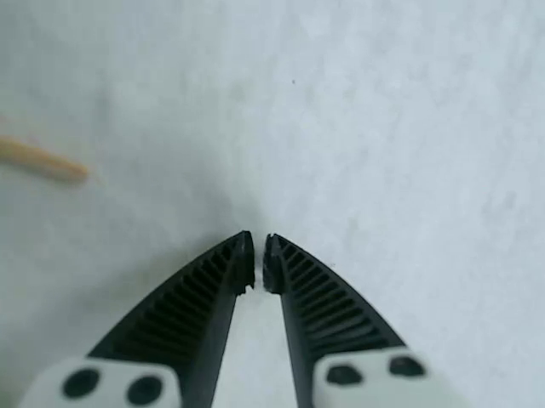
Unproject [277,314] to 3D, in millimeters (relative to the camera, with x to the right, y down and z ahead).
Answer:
(4, 48, 161)

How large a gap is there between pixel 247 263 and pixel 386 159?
0.247ft

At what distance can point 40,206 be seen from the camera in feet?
0.408

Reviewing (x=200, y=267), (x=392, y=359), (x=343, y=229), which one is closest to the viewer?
(x=392, y=359)

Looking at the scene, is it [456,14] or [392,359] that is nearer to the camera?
[392,359]

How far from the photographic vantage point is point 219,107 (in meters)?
0.136

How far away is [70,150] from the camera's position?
0.408ft

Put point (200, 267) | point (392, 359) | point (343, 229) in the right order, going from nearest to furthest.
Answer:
point (392, 359) → point (200, 267) → point (343, 229)

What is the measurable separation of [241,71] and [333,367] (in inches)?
4.01

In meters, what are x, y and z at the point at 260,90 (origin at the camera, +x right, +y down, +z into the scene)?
(-0.003, -0.039, 0.141)

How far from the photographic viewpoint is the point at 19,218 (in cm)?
12.3

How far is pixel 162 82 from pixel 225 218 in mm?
51

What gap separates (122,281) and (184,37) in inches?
3.41

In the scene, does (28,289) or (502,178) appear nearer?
(28,289)

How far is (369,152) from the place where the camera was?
15.7cm

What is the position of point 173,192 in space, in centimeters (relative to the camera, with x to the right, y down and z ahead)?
(-3.3, -0.2, 13.6)

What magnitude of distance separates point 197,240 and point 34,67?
0.246ft

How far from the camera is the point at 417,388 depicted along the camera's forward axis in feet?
0.236

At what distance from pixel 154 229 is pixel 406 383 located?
95mm

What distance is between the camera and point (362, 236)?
0.526 ft

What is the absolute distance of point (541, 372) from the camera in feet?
0.677

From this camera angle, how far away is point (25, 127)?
0.120 meters

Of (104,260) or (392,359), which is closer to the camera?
(392,359)
